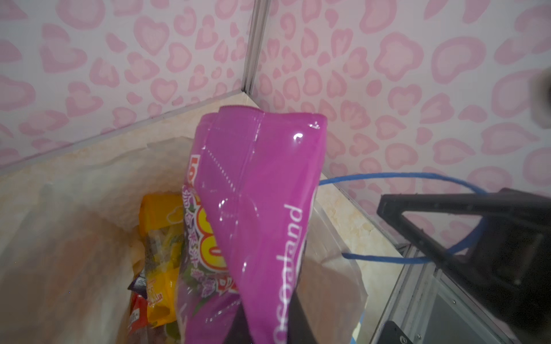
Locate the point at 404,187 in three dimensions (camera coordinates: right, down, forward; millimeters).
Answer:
(362, 39, 510)

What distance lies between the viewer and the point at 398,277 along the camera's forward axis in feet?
1.596

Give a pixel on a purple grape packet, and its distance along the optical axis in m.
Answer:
(262, 208), 0.068 m

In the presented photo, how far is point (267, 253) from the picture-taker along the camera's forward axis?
0.206 ft

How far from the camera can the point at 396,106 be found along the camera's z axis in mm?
444

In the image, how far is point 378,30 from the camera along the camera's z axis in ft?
1.329

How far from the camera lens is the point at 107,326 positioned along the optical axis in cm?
22.8

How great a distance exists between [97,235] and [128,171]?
3.47 inches

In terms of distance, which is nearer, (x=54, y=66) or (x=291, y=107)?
(x=54, y=66)

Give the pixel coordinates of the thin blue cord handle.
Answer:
(417, 177)

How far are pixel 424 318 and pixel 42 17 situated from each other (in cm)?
92.4

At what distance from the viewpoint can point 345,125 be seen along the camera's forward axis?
0.553 metres

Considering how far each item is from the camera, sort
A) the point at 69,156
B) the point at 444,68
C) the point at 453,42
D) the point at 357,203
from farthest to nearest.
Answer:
the point at 357,203
the point at 69,156
the point at 444,68
the point at 453,42

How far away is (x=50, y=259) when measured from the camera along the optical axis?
0.167m

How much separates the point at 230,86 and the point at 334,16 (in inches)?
15.11

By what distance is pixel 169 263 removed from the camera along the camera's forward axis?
0.231 meters

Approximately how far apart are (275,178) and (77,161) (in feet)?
1.819

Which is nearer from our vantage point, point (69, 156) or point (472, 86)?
point (472, 86)

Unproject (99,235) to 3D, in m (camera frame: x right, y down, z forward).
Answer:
(-0.199, 0.070, 0.227)
